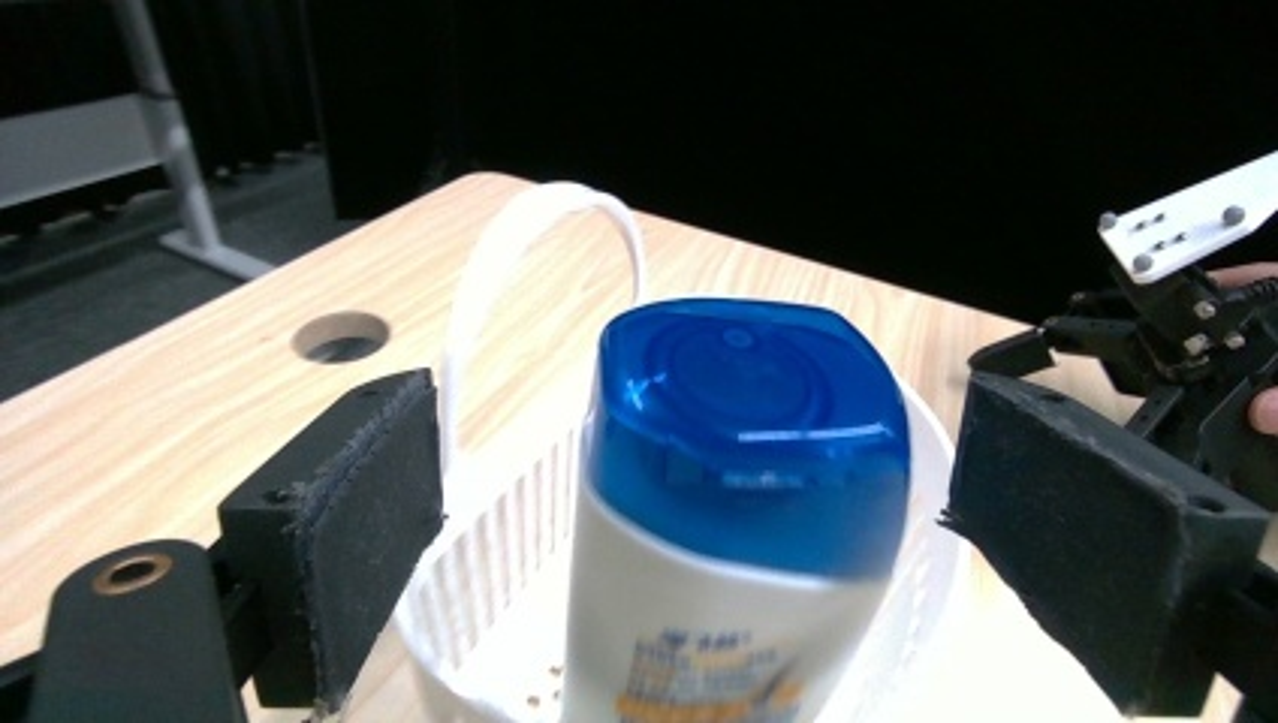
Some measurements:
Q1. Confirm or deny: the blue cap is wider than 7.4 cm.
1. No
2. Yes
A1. 1

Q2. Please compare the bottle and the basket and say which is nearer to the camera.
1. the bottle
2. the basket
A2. 1

